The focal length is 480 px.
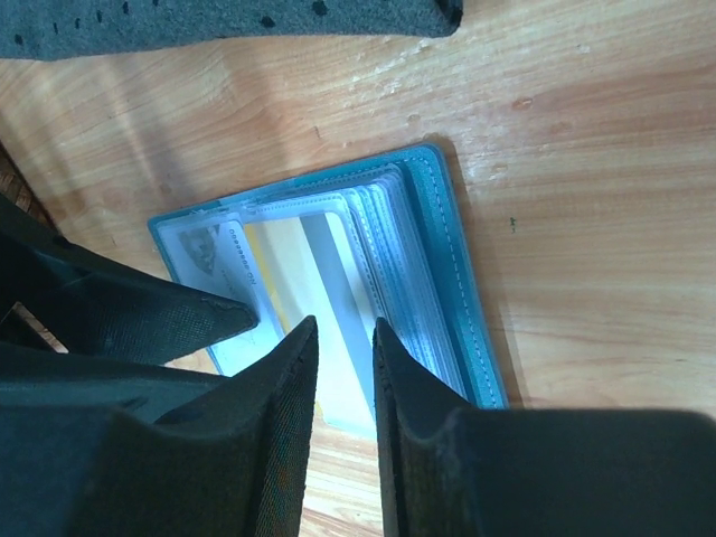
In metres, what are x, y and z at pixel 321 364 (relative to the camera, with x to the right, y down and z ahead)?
(-0.014, 0.037, 0.187)

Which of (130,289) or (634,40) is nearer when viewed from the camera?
(634,40)

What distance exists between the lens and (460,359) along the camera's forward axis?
0.154 m

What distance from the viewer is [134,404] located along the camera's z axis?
16.3 cm

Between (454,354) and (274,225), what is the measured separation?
7.6 centimetres

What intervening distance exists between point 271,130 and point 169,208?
0.083 metres

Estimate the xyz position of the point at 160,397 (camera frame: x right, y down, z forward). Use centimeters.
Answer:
(-6.7, 4.4, 16.4)

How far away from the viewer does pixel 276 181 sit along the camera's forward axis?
17.8 cm

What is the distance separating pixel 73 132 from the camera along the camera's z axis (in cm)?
24.4

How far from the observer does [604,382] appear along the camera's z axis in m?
0.138

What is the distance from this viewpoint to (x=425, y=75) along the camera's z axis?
13.0cm

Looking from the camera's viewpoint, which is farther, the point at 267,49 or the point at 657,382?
the point at 267,49

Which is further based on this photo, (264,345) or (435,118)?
(264,345)

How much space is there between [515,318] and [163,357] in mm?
146

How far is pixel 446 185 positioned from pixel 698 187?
0.195 feet

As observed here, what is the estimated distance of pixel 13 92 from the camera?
26.0cm

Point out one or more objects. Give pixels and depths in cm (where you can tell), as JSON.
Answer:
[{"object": "clear sleeves", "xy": [397, 257]}, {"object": "yellow card", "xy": [324, 257], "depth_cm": 15.7}]

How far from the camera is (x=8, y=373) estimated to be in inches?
5.43
